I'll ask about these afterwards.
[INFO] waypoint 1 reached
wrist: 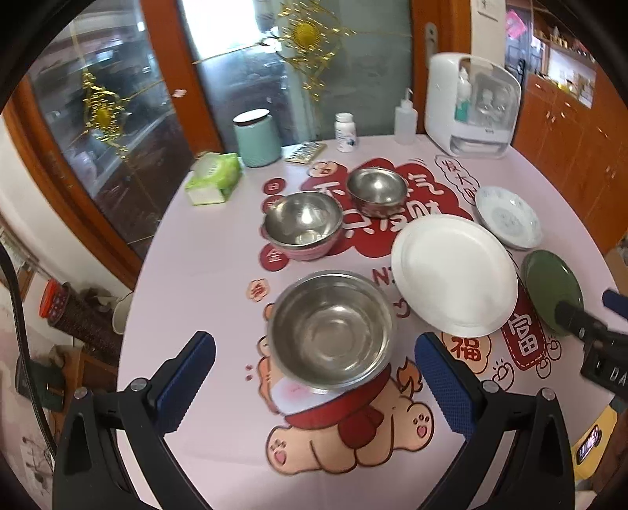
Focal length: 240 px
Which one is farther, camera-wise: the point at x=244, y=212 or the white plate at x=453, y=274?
point at x=244, y=212
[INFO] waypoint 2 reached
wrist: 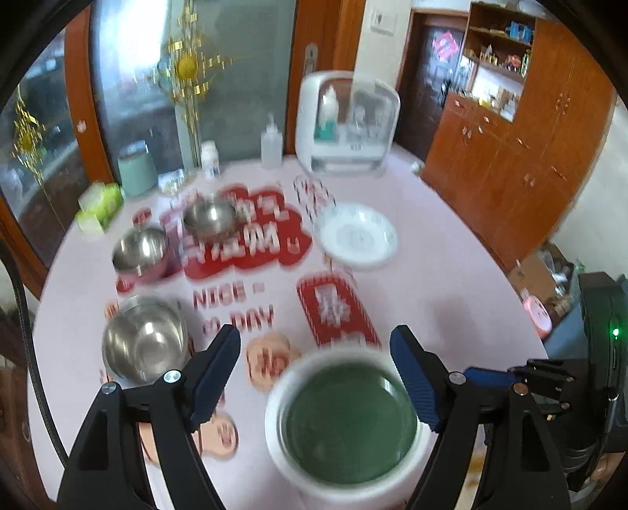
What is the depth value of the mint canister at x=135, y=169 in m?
0.481
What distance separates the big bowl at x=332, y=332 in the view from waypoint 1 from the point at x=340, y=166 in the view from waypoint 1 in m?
0.403
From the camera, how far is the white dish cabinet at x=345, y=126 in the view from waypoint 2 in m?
0.575
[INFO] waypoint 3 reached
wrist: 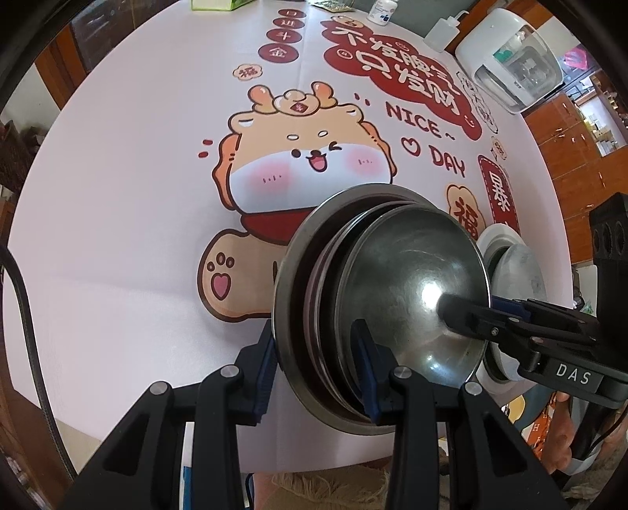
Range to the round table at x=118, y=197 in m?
0.153
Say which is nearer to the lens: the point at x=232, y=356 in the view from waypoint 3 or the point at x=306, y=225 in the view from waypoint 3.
point at x=306, y=225 in the view from waypoint 3
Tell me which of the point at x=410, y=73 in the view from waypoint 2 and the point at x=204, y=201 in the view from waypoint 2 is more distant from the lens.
point at x=410, y=73 in the view from waypoint 2
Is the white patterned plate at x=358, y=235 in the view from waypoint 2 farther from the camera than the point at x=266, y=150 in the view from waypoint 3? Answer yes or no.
yes
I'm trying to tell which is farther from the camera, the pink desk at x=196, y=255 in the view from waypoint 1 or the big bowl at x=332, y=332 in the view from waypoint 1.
pink desk
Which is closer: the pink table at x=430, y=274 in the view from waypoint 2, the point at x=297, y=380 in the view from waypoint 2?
point at x=297, y=380 in the view from waypoint 2
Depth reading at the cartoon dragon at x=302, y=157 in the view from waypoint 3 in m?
0.204
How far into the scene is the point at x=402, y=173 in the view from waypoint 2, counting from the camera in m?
0.745
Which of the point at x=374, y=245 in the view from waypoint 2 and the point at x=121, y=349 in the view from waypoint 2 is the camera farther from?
point at x=374, y=245 in the view from waypoint 2
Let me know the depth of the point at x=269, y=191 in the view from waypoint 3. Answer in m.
0.190
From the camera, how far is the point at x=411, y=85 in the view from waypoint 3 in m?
0.287
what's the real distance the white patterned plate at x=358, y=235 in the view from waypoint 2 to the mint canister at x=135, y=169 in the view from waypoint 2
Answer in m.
0.604
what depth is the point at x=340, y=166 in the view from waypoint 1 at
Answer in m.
0.545
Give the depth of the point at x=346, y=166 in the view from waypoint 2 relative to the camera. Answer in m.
0.644
